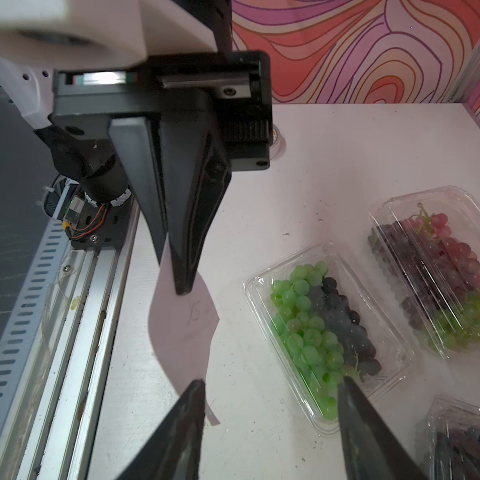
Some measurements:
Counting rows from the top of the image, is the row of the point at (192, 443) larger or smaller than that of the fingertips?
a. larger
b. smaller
a.
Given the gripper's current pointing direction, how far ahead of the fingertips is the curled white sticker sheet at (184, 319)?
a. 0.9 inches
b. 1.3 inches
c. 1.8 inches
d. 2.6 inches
c.
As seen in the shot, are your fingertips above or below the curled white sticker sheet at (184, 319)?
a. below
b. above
a.
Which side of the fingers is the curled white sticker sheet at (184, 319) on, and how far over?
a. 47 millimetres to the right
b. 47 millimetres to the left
b.
